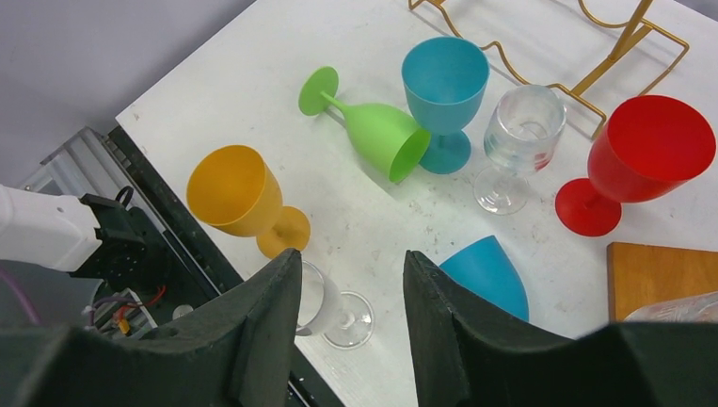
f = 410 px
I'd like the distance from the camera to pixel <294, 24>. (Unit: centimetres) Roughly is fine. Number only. 67
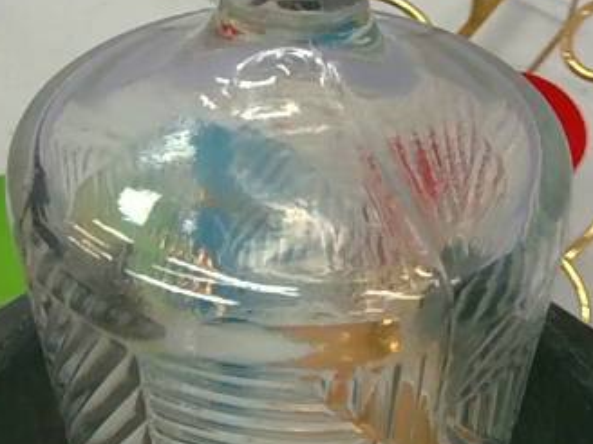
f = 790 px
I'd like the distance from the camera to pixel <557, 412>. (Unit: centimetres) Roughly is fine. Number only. 9
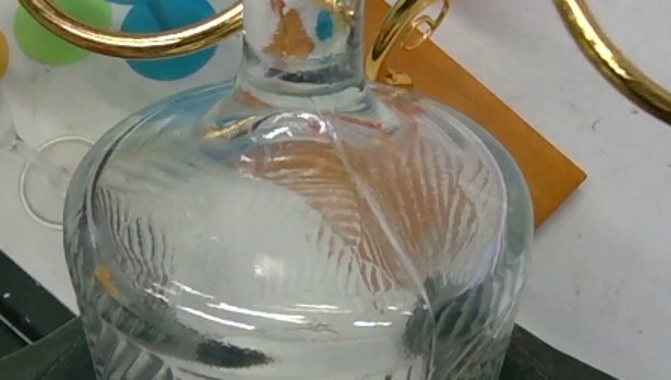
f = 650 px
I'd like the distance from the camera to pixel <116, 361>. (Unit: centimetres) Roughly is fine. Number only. 9
